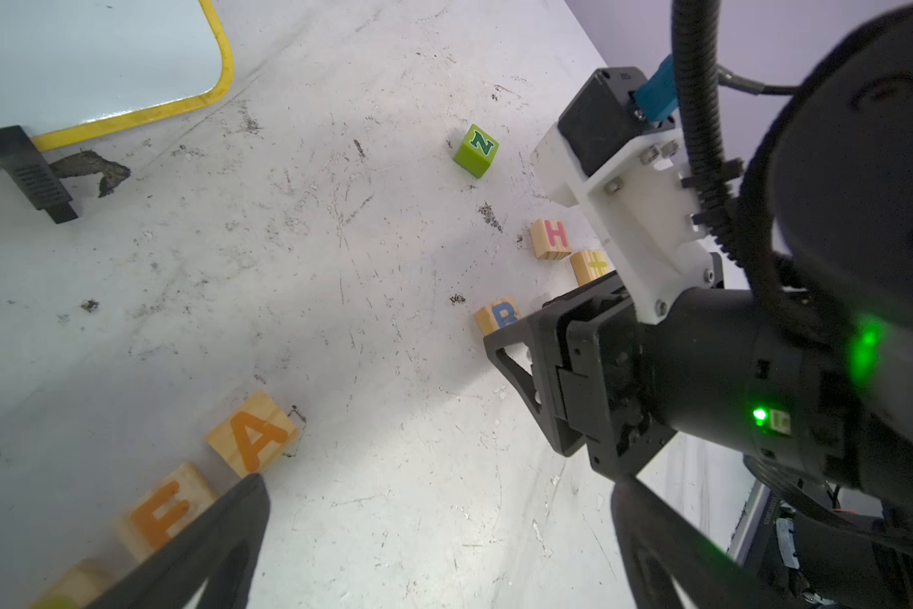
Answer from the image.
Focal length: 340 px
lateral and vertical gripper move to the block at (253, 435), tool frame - left 9.3 centimeters / down 4.1 centimeters
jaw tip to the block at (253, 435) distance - 11.7 centimeters
